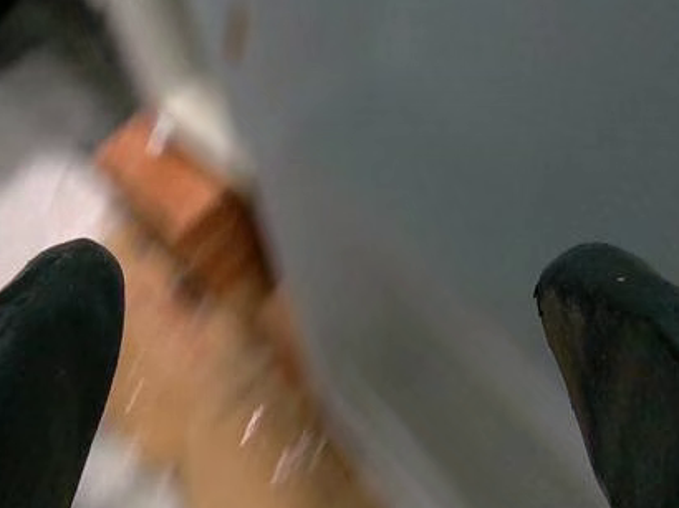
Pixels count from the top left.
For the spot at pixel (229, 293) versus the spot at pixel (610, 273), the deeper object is the spot at pixel (229, 293).
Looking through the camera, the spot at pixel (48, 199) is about 104 cm away.
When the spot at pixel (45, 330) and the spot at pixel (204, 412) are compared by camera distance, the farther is the spot at pixel (204, 412).
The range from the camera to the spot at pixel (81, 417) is 8 cm.
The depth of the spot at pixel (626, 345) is 8 cm.
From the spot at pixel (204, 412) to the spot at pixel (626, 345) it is 82 cm.
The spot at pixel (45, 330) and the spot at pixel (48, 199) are 107 cm apart.
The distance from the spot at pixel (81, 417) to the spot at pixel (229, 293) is 84 cm.
